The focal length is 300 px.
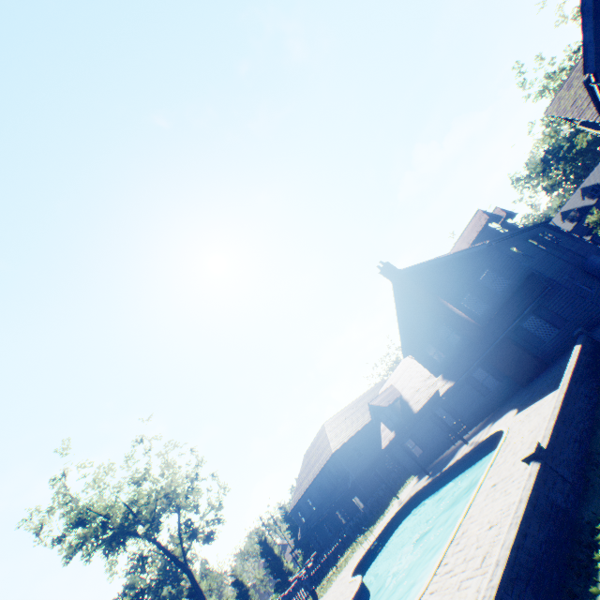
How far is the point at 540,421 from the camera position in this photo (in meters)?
11.6

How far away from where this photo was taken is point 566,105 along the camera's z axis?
21625 mm

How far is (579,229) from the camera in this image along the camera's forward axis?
6059 cm

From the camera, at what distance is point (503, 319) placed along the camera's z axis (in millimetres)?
18469

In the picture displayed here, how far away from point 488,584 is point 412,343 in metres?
20.6

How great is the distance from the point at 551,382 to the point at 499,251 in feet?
26.5

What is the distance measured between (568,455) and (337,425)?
3716 cm

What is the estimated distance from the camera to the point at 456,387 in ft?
74.0

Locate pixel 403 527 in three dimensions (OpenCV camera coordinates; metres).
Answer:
(7.28, 15.99, 21.09)

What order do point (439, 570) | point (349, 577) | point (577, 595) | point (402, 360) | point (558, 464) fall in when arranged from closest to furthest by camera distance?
point (577, 595)
point (558, 464)
point (439, 570)
point (349, 577)
point (402, 360)

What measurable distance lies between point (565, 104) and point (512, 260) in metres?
13.9

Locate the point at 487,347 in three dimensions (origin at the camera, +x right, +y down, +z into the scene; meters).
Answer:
(11.92, 3.02, 19.12)

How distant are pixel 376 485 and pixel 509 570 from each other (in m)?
33.7

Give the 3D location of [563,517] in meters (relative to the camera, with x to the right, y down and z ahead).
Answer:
(5.12, 4.21, 5.82)

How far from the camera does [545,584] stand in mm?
4805

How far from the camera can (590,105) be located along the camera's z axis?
19.5 m

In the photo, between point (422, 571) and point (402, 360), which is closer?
point (422, 571)

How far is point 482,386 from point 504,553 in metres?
18.7

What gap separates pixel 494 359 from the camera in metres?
19.6

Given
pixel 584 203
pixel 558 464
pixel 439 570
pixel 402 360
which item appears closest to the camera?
pixel 558 464

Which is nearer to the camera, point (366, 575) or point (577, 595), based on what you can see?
point (577, 595)

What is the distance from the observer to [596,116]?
61.3 feet

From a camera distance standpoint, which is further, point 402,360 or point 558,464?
point 402,360
